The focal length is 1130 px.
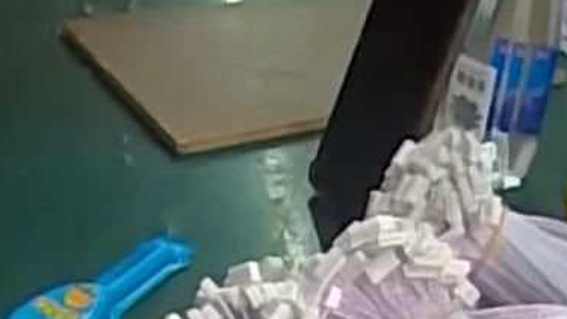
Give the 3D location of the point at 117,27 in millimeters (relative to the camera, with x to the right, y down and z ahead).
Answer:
(-129, -103, 904)

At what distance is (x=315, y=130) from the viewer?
697 mm

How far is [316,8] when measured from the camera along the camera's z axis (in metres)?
0.874

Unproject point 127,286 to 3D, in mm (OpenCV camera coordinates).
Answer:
(-74, 60, 547)

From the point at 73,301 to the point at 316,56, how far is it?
45.6 cm

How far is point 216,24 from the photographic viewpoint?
3.006 feet

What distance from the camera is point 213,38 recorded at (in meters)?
0.921

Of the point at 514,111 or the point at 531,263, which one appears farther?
the point at 514,111

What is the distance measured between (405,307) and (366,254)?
2.9 centimetres

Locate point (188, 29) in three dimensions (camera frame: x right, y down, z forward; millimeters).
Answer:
(-76, -104, 921)

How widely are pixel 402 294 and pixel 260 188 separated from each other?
0.214 metres

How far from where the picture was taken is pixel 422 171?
51.5 cm

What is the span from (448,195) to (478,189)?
0.046 feet

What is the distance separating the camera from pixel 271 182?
2.173 ft

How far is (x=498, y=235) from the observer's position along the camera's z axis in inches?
20.18

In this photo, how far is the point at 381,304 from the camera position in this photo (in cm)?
45.9

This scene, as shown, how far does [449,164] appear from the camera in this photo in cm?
51.5

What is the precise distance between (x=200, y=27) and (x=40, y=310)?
17.99 inches

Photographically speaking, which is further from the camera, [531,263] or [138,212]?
[138,212]

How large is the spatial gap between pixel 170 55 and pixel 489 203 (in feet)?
1.425
